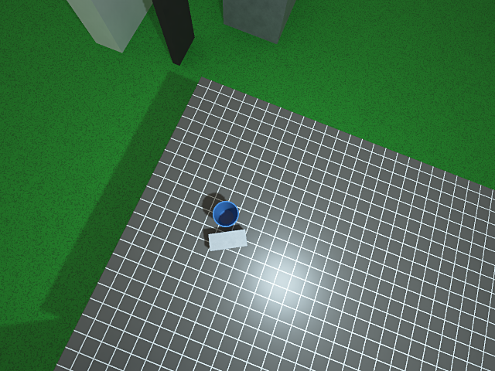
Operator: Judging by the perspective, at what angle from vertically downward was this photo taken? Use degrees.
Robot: 13
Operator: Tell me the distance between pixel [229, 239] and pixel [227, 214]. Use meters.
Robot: 0.08
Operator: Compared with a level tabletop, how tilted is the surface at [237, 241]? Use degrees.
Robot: 0
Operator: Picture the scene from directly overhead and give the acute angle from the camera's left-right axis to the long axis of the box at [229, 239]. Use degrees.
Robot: 8
